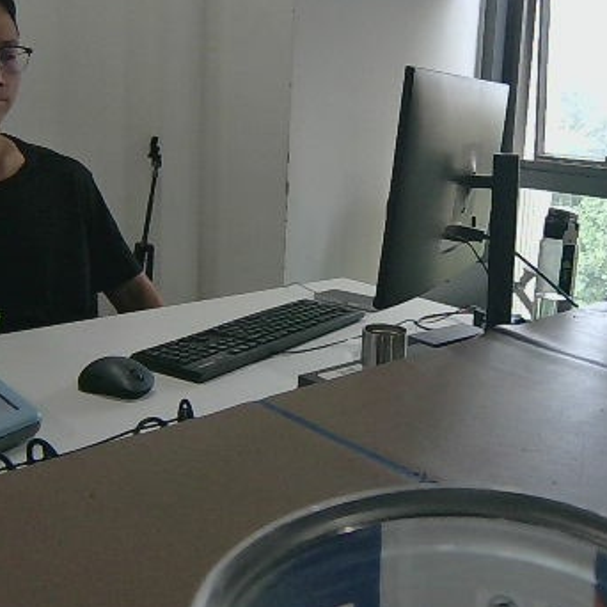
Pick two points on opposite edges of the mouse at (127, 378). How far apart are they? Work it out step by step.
True span ≈ 9.7 cm
Opposite edges: (82, 370), (153, 383)
Span in pixels = √((153 - 82)² + (383 - 370)²) = 72 px
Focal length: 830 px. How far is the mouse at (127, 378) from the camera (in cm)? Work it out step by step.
Depth = focal length × true span / span in pixels = 830 × 9.7 / 72 = 111.8 cm
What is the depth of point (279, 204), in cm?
249.3
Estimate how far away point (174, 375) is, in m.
1.18
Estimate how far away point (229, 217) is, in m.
2.63
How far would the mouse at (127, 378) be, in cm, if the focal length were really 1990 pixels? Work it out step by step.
Depth = focal length × true span / span in pixels = 1990 × 9.7 / 72 = 268.1 cm
